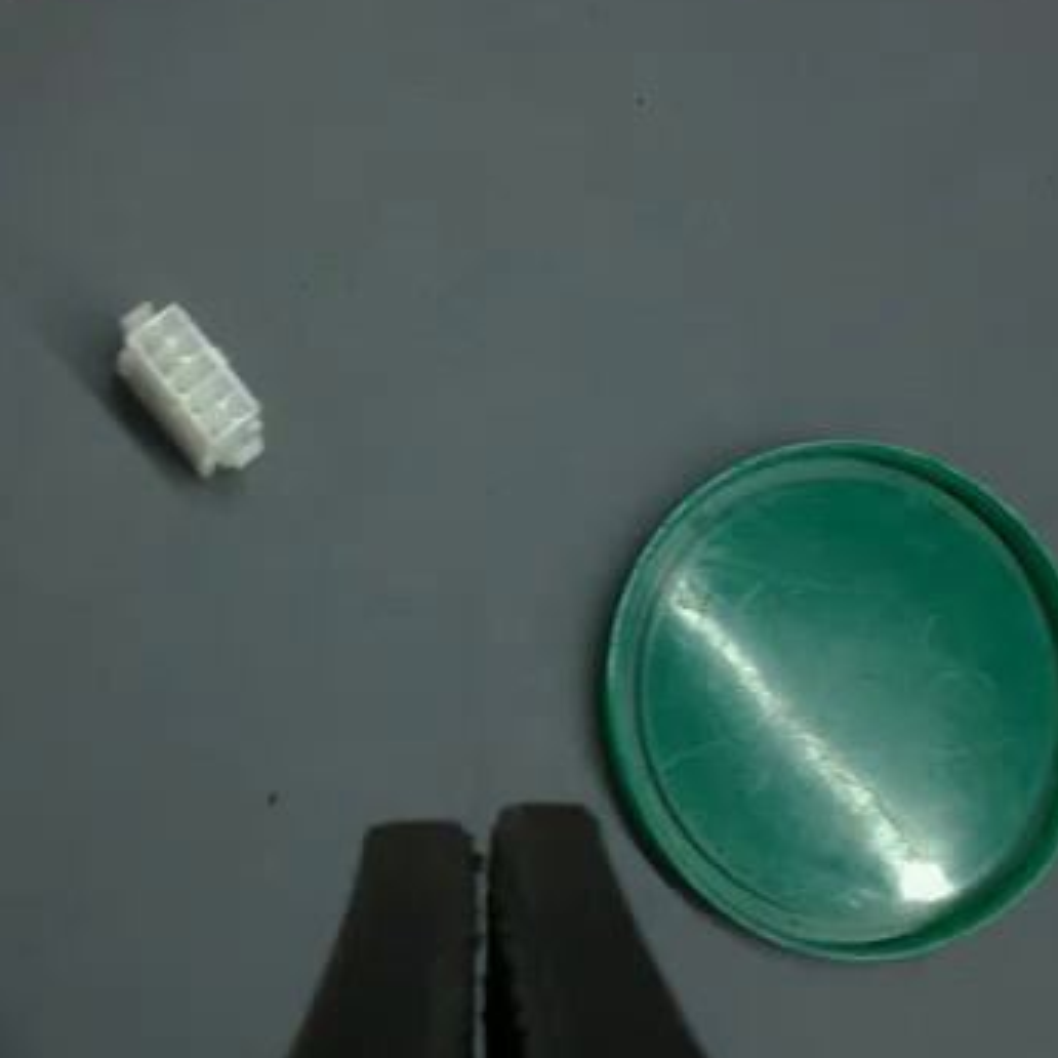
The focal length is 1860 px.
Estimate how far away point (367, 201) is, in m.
0.328
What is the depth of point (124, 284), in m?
0.320
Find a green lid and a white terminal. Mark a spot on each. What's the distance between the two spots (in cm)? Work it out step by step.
Green lid: at (850, 687), depth ≈ 31.9 cm
White terminal: at (195, 389), depth ≈ 30.3 cm
Gap in the image plane ≈ 12.1 cm
Depth gap = 31.9 - 30.3 = 1.6 cm
Straight-line distance = √(gap in the image plane² + depth gap²) = √(12.1² + 1.6²) = 12.2 cm
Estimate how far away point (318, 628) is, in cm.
31.2
